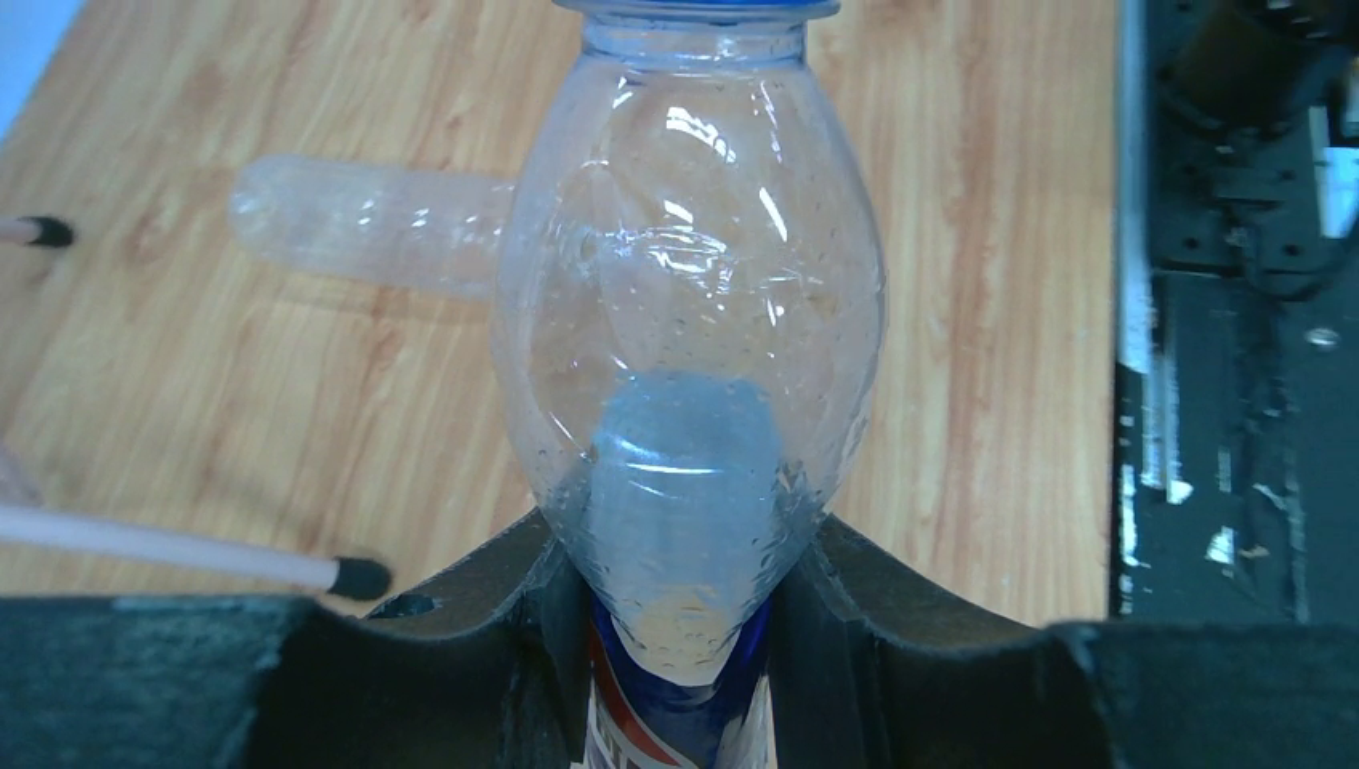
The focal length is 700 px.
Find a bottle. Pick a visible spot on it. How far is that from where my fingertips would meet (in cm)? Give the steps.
Where the fingertips would meet: pixel (685, 472), depth ≈ 14.9 cm
Bottle: pixel (383, 225), depth ≈ 33.3 cm
Forward = object depth - fingertip depth = 33.3 - 14.9 = 18.4 cm
Right of the fingertips ≈ -14.7 cm
Down from the fingertips ≈ -9.7 cm
Total distance = √(forward² + right² + down²) = √(18.4² + (-14.7)² + (-9.7)²) = 25.5 cm
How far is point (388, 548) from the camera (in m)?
0.337
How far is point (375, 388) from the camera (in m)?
0.366
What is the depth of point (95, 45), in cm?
49.2
